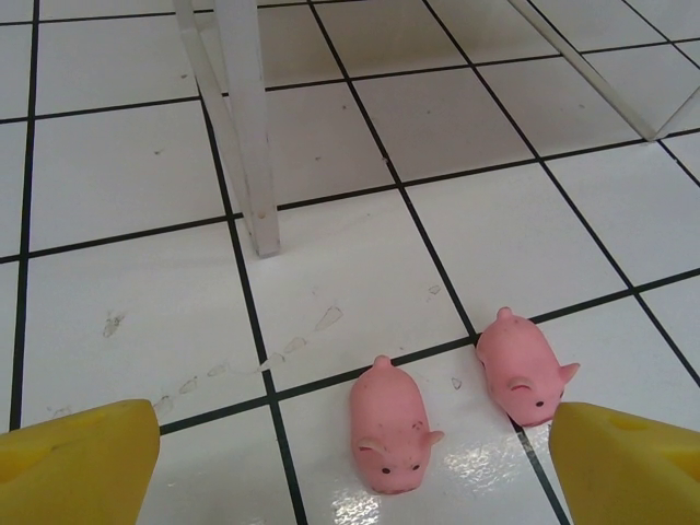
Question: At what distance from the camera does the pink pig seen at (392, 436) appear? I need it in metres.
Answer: 0.159 metres

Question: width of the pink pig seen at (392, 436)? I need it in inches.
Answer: 1.2 inches

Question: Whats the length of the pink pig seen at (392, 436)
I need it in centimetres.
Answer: 4.5 centimetres

